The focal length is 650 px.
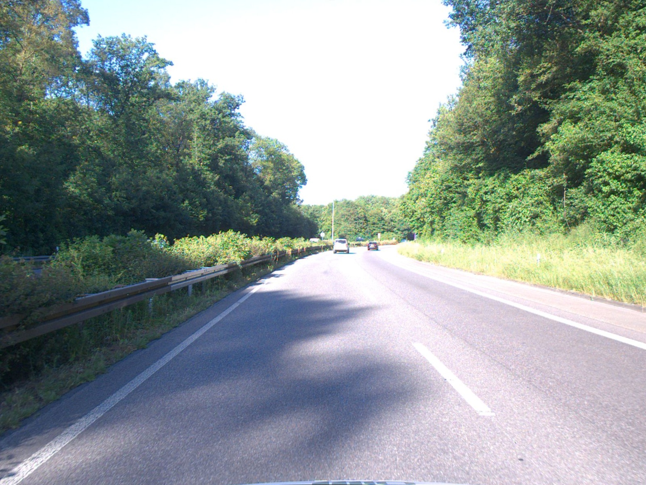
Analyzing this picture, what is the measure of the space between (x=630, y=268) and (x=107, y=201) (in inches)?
1916

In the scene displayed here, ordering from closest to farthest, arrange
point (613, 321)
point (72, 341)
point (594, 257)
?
point (72, 341)
point (613, 321)
point (594, 257)

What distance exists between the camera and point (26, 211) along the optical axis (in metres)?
42.0

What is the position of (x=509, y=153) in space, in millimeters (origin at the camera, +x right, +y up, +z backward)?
(13393, 6098, -46727)

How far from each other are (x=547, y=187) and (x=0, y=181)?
3352cm

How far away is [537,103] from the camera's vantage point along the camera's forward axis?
125 feet

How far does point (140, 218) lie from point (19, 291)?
64.2m

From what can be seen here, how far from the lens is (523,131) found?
39.5m

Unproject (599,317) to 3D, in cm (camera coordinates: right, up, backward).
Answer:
(596, -153, -1400)

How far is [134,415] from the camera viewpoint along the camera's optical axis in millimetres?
5727

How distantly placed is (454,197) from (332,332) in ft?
179

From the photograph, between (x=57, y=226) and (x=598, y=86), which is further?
(x=57, y=226)

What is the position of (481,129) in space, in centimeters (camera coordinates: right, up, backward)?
(1129, 770, -4644)

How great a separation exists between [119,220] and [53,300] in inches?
2212

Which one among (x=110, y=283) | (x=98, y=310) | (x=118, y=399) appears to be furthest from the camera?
(x=110, y=283)

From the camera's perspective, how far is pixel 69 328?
8.81 meters

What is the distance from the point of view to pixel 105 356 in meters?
8.14

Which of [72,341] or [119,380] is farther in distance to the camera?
[72,341]

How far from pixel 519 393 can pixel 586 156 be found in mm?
25593

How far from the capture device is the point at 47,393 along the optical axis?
6323 millimetres

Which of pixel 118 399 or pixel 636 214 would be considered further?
pixel 636 214

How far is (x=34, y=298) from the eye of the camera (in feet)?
22.5

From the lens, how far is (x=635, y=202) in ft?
82.3
